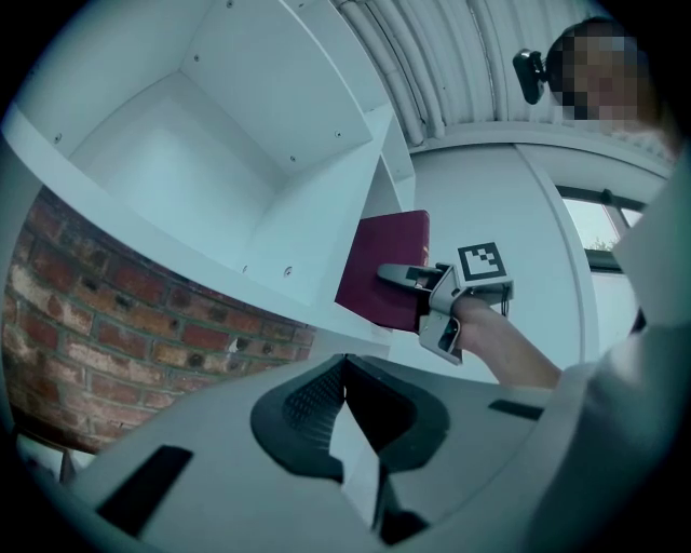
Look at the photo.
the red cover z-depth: 29.5 centimetres
